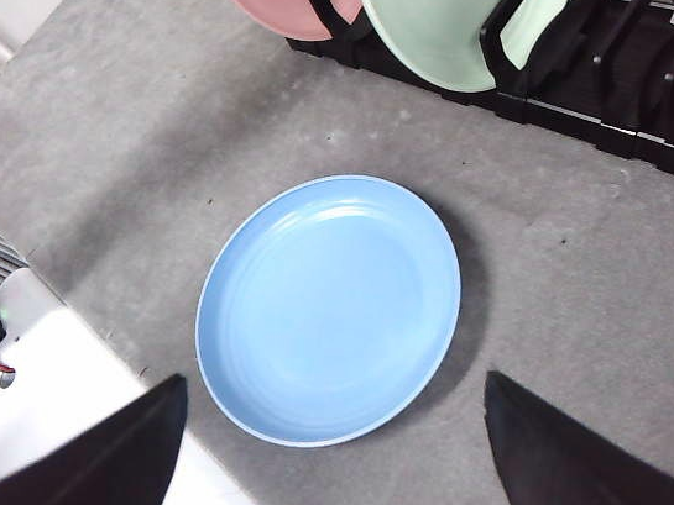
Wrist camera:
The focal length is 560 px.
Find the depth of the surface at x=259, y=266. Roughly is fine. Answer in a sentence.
Looking through the camera, the surface at x=259, y=266 is about 43 centimeters away.
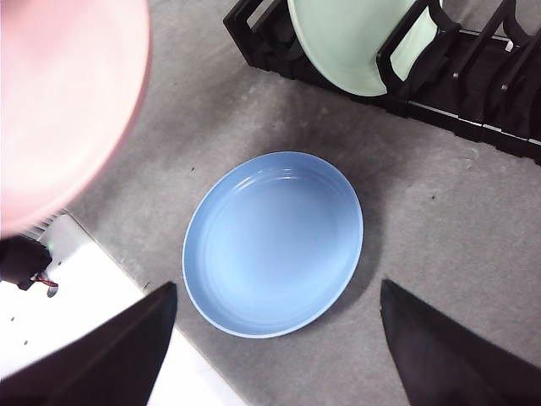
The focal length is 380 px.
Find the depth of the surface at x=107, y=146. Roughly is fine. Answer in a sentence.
Looking through the camera, the surface at x=107, y=146 is about 23 centimeters away.
